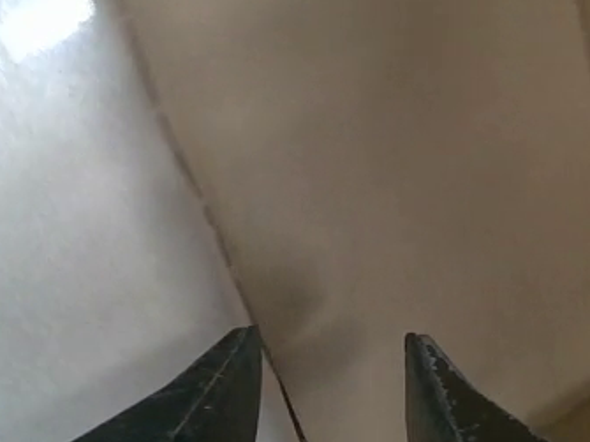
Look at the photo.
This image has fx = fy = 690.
left or right of the gripper, the box @ (x=414, y=36)? Reply in plain English.
Answer: Right, no doubt.
tcp to the box @ (x=414, y=36) along the approach axis, how far
Reply in plain English.
Answer: Still 8.4 centimeters.
